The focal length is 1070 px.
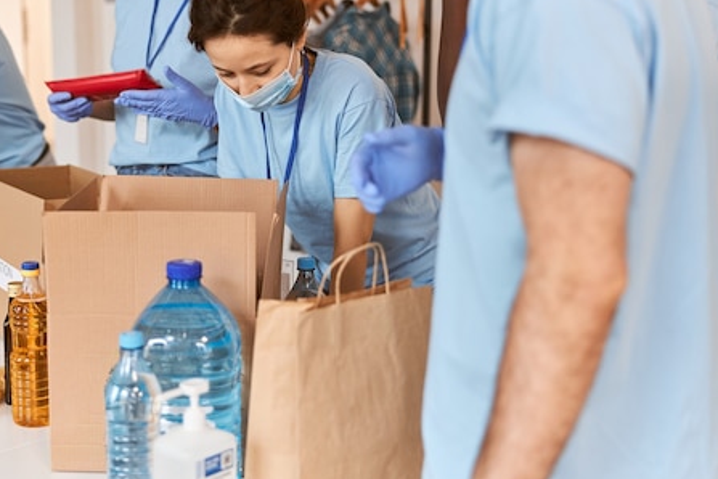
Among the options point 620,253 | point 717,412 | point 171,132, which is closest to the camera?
point 620,253

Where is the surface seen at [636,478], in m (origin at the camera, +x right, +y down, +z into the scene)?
(0.23, 0.20, 0.91)

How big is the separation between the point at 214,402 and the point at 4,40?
1573 millimetres

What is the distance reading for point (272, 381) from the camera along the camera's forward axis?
120 cm

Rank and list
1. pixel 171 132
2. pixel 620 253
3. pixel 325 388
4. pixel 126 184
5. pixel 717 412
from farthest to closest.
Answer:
1. pixel 171 132
2. pixel 126 184
3. pixel 325 388
4. pixel 717 412
5. pixel 620 253

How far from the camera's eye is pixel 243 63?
168 centimetres

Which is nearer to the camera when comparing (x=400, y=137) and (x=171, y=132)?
(x=400, y=137)

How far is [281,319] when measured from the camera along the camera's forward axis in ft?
3.86

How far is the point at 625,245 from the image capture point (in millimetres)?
801

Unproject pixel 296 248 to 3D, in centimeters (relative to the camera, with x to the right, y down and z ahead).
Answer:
(-20, 3, 339)

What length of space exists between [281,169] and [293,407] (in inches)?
27.3

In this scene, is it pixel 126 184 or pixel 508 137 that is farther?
pixel 126 184

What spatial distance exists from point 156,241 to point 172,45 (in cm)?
96

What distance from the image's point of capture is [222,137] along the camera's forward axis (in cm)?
191

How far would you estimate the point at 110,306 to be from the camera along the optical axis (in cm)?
140

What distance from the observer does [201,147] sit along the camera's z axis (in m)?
2.25

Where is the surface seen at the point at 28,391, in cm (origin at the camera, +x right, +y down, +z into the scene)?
(-49, 22, 157)

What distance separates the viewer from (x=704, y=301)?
2.99 feet

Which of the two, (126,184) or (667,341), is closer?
(667,341)

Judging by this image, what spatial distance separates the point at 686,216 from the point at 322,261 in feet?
3.41

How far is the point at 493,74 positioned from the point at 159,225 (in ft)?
2.16

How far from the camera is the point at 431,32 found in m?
3.48

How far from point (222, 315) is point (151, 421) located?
0.16m
